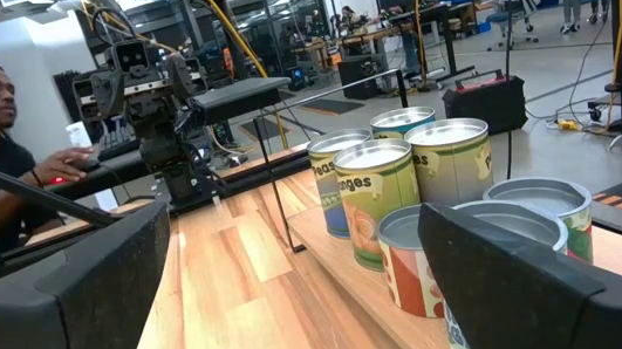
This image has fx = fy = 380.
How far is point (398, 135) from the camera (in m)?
0.396
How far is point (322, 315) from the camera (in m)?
0.361
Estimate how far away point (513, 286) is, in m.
0.073
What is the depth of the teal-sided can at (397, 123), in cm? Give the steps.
Actual size ≈ 6.5 cm
Opposite edges: (373, 130), (433, 115)
Size in pixels = √((433 − 373)² + (130 − 115)²) = 62 px
Distance from the camera = focal length × actual size / size in pixels = 380 × 6.5 / 62 = 39.8 cm
